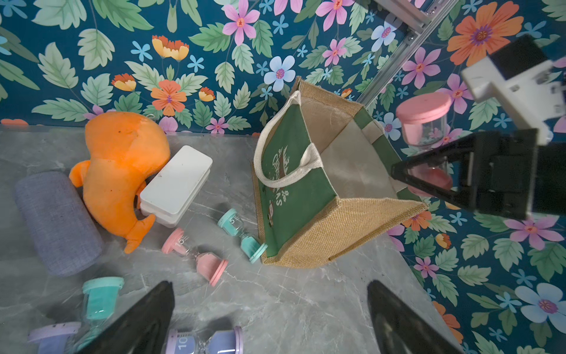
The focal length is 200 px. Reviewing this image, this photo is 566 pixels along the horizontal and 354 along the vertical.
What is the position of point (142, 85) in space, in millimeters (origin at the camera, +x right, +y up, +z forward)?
(-260, 172, 393)

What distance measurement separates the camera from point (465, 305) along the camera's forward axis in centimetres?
53.0

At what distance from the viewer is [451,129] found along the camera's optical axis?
51.4cm

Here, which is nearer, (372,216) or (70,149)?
(372,216)

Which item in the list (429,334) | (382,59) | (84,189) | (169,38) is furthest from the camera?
(382,59)

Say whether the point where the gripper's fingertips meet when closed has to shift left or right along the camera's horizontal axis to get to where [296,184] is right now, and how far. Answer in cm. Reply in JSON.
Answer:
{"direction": "right", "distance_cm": 3.6}

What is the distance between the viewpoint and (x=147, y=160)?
34.2 centimetres

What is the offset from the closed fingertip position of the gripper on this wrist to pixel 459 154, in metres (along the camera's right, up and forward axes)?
(0.164, 0.070, 0.079)

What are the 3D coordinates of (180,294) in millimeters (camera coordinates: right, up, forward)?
(-146, -173, 312)

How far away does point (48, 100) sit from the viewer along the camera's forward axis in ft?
1.150

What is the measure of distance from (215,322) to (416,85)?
0.727 metres

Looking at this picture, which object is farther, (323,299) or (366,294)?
(366,294)

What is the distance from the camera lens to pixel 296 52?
0.460m

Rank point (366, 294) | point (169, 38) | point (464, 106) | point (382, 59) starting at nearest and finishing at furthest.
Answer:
point (169, 38) → point (366, 294) → point (464, 106) → point (382, 59)

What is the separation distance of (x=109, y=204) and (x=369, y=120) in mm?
488

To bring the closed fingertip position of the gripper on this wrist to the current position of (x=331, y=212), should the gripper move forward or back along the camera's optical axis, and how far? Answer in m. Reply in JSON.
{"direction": "forward", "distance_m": 0.150}

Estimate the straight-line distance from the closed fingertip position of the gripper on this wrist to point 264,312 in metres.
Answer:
0.307

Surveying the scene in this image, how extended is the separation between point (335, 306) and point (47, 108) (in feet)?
2.152

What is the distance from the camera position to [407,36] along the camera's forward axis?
0.536 m

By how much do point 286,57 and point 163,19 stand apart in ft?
0.827

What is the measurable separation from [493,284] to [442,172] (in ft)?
1.767

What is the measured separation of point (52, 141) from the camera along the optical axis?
354 millimetres

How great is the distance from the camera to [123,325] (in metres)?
0.066

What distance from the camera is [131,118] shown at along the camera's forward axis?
33.7cm

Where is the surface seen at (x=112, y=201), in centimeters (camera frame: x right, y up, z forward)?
(-24.1, -3.4, 29.7)

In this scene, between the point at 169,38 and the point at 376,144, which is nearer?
the point at 169,38

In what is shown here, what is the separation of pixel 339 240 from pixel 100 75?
0.501 meters
